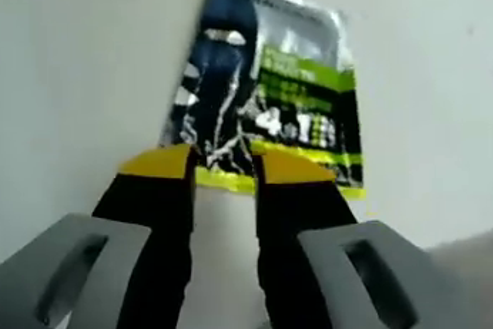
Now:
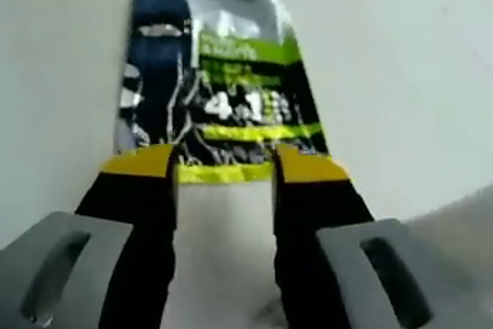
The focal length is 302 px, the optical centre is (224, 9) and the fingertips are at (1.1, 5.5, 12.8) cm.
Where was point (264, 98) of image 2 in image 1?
[313, 121]
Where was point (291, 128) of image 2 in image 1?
[333, 155]
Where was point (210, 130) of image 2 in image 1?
[257, 143]
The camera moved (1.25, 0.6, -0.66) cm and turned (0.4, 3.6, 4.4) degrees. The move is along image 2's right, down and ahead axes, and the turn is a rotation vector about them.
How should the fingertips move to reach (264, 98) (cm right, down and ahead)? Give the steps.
Same point in image 1: (313, 121)
Lens distortion: too large to triangulate
Estimated depth ≈ 17.7 cm
Right of the camera ≈ 2.4 cm
Down from the camera ≈ 5.5 cm
From the fingertips = (right, down, depth) - fingertips = (2.4, 5.5, 17.7) - (1.1, 5.5, 12.8) = (1.3, 0.0, 4.9) cm
Between the fingers? no
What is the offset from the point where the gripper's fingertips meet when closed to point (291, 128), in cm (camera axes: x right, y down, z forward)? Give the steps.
Same point in image 1: (333, 155)
Lens distortion: too large to triangulate
Estimated depth ≈ 16.7 cm
Right of the camera ≈ 4.0 cm
Down from the camera ≈ 7.1 cm
From the fingertips = (right, down, depth) - fingertips = (4.0, 7.1, 16.7) - (1.1, 5.5, 12.8) = (2.9, 1.6, 3.9) cm
Between the fingers? no
